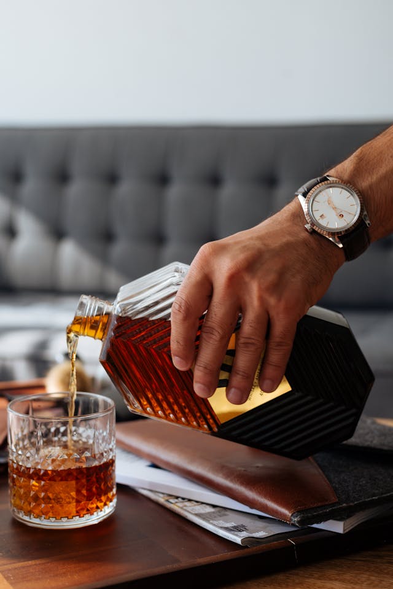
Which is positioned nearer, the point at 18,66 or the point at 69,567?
the point at 69,567

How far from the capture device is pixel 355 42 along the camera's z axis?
8.39 ft

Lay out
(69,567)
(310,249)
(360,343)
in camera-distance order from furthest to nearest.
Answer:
(360,343) > (310,249) > (69,567)

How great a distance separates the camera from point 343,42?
2.57 metres

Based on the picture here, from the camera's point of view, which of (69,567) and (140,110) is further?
(140,110)

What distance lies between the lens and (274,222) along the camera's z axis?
2.10 feet

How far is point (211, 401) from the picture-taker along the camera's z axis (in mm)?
605

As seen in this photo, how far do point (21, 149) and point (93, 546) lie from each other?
2313mm

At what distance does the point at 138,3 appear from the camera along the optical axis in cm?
273

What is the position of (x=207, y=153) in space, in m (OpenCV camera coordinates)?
(0.04, -0.53, 2.43)

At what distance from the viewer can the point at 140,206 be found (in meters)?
2.46

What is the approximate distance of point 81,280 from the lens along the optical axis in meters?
2.53

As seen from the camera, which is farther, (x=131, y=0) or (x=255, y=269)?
(x=131, y=0)

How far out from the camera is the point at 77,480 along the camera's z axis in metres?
0.57

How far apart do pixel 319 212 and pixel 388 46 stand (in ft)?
7.15

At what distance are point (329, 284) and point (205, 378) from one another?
0.55 ft

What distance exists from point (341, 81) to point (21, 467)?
7.76 ft

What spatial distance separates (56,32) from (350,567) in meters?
2.79

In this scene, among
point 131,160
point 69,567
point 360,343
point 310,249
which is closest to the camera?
point 69,567

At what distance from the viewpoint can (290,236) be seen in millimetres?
624

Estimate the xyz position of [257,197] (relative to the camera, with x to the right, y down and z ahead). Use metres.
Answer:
(0.22, -0.35, 2.36)

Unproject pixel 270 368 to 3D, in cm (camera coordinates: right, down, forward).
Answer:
(7, 6, 57)

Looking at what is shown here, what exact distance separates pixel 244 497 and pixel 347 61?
7.69 ft
